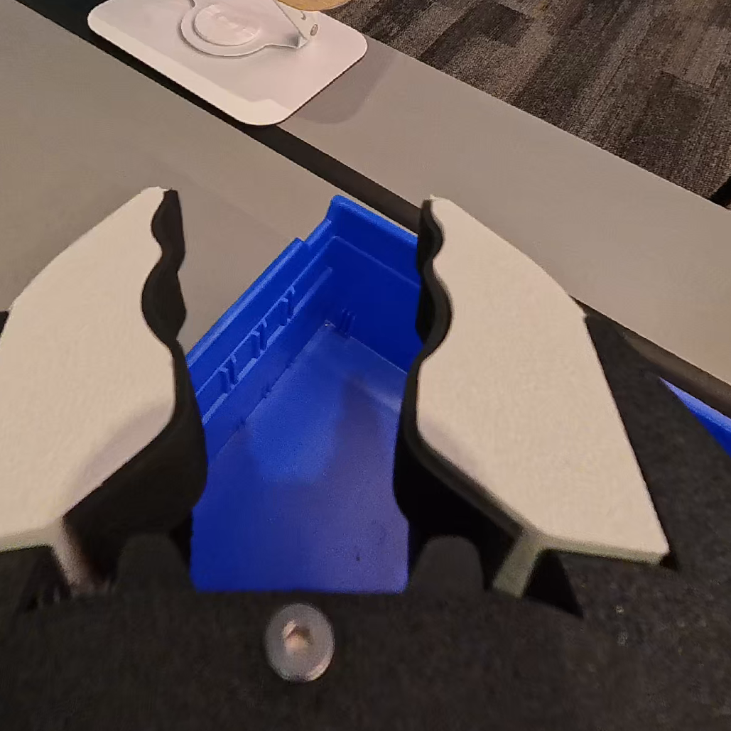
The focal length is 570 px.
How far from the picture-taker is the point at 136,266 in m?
0.093

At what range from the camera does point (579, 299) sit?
40.6 cm

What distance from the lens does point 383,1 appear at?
1.675 m

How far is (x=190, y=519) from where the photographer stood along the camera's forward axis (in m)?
0.301

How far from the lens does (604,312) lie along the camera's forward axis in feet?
1.325

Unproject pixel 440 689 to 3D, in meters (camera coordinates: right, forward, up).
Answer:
(0.005, 0.054, -0.024)

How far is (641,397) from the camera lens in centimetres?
8.4

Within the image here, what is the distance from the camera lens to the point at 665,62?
1.727 m

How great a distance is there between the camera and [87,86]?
0.413 meters

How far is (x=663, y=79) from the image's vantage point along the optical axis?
66.35 inches
